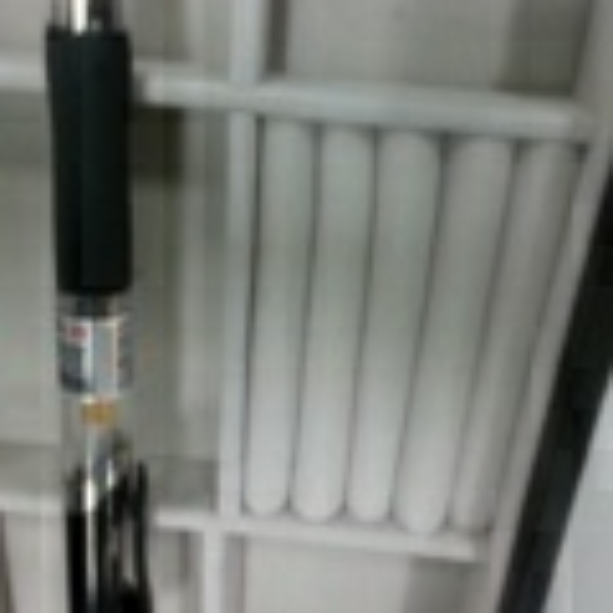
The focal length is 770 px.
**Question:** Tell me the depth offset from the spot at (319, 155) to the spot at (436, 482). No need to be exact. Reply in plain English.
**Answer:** by 1 in

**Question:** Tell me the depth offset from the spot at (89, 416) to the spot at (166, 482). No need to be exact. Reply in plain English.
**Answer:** by 1 in

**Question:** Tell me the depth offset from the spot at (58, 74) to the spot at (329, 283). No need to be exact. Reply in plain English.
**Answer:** by 1 in

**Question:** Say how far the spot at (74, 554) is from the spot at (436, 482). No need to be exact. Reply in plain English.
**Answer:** The distance is about 3 in.

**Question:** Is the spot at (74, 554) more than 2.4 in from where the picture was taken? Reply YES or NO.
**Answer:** YES

